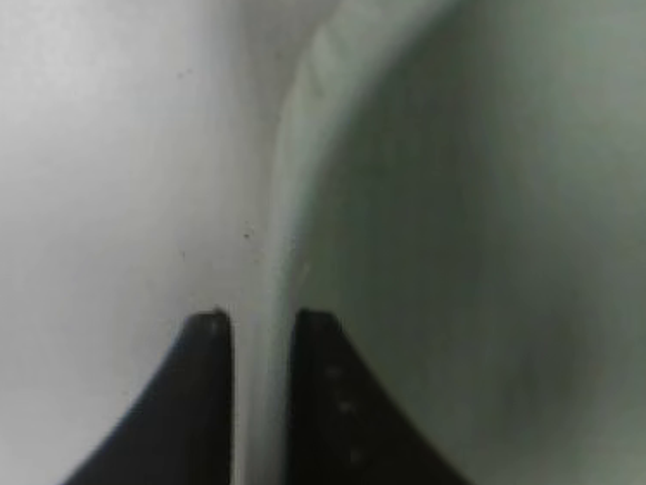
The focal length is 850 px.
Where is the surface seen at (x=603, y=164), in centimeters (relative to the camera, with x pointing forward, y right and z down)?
(16.3, 5.2, -1.5)

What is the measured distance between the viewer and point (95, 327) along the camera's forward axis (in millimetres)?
168

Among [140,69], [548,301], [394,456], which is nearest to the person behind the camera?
[394,456]

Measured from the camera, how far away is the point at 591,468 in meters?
0.18

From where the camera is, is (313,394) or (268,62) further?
(268,62)

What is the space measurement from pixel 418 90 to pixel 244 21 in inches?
1.36

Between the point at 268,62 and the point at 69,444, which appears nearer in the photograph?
the point at 268,62

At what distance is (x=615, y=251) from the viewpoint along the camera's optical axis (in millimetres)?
169

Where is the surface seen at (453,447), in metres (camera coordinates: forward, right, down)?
(0.182, 0.026, 0.041)

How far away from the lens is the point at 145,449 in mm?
84

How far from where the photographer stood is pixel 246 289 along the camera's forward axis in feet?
0.55

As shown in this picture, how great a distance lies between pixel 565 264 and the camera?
16.9cm

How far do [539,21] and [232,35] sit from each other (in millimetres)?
55

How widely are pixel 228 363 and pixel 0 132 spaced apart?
75 millimetres

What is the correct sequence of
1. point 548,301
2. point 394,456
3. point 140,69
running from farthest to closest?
point 548,301 → point 140,69 → point 394,456

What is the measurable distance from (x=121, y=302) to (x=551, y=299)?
0.273ft

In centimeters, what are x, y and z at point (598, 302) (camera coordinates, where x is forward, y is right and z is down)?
(17.2, 5.2, 1.1)

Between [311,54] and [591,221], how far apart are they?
0.06 m

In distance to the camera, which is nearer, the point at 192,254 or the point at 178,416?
the point at 178,416

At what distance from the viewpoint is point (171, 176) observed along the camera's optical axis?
15.9cm

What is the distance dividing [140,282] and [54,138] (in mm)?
33

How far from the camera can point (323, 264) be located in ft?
0.55

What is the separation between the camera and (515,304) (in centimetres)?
17.1
